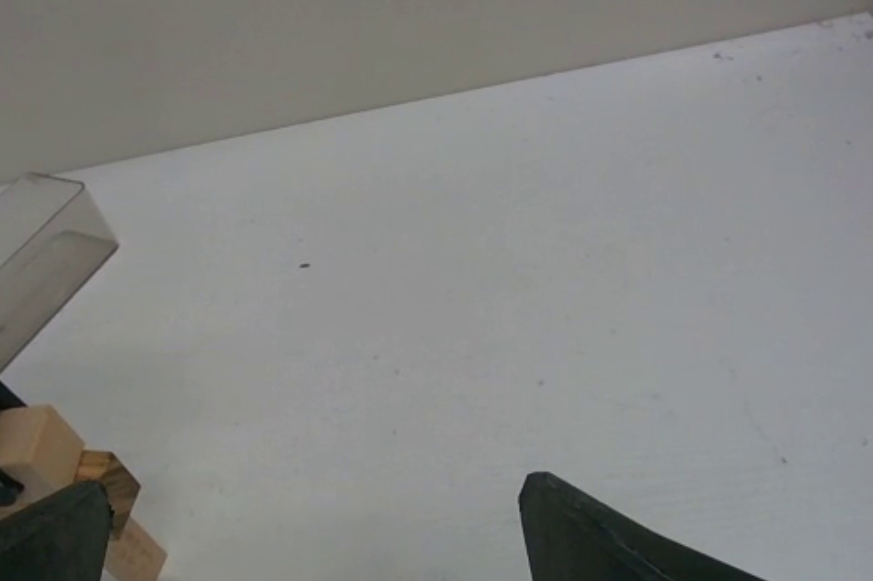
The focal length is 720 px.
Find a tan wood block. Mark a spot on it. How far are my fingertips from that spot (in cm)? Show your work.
Where the fingertips would meet: pixel (313, 491), depth ≈ 14.9 cm
Tan wood block: pixel (102, 467), depth ≈ 31.0 cm
Forward = object depth - fingertip depth = 31.0 - 14.9 = 16.1 cm
Right of the fingertips ≈ -9.6 cm
Down from the fingertips ≈ 1.0 cm
Distance = √(forward² + right² + down²) = √(16.1² + (-9.6)² + 1.0²) = 18.8 cm
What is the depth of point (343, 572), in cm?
36.4
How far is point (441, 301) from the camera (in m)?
0.464
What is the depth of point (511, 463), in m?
0.379
